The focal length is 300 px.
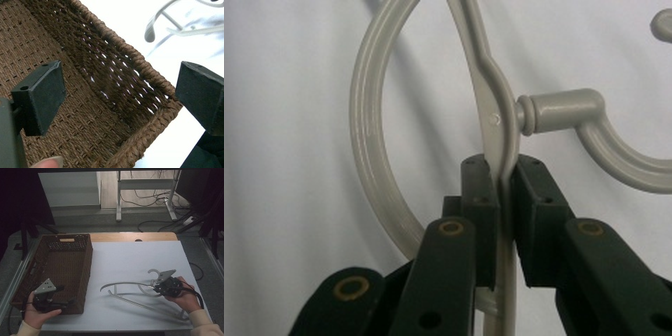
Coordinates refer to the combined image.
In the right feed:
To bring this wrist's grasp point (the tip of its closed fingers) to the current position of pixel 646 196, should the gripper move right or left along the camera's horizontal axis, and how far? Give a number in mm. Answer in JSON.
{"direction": "right", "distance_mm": 95}

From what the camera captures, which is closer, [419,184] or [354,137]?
[354,137]

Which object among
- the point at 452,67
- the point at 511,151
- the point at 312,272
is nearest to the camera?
the point at 511,151

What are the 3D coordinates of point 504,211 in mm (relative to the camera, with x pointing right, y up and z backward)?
(17, -13, -91)

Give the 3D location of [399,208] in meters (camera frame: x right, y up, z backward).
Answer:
(-0.014, -0.012, -0.092)

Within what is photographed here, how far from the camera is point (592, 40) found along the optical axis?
18.2cm

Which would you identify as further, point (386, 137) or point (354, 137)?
point (386, 137)

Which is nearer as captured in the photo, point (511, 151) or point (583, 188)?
point (511, 151)

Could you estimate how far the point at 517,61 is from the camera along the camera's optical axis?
0.571 ft

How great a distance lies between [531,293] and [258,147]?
0.497 ft

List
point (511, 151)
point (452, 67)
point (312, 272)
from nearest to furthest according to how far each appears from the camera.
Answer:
point (511, 151) < point (312, 272) < point (452, 67)

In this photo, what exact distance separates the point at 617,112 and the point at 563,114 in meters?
0.113

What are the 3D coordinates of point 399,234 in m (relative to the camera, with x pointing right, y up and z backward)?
(-0.014, -0.020, -0.091)

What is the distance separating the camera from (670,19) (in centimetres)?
8.5

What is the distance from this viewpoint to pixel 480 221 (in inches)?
2.89

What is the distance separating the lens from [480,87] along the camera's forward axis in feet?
0.302

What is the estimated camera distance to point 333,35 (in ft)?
0.555

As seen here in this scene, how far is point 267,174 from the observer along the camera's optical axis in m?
0.151

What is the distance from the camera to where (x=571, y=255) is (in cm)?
6.2

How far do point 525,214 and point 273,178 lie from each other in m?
0.126

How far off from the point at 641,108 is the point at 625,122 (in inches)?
0.62

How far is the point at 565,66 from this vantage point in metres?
0.176

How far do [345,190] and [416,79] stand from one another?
7.0 cm

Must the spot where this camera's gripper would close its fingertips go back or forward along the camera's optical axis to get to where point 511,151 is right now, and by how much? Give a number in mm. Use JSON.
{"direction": "back", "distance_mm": 21}

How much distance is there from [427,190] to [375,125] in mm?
67

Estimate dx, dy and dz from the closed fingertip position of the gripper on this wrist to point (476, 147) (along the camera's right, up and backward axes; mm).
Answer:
(-2, 19, -50)

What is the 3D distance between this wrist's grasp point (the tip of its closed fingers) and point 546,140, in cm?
7.0
